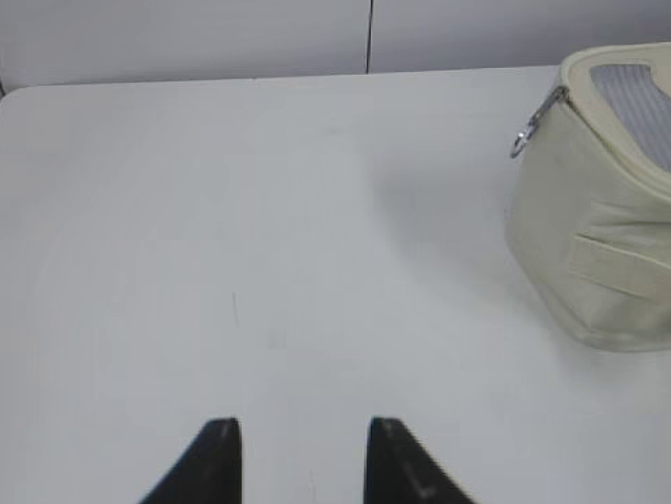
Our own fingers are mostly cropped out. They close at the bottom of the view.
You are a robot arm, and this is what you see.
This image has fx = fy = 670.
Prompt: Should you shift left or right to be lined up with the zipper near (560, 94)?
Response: right

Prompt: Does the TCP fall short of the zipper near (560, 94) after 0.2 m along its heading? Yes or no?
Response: yes

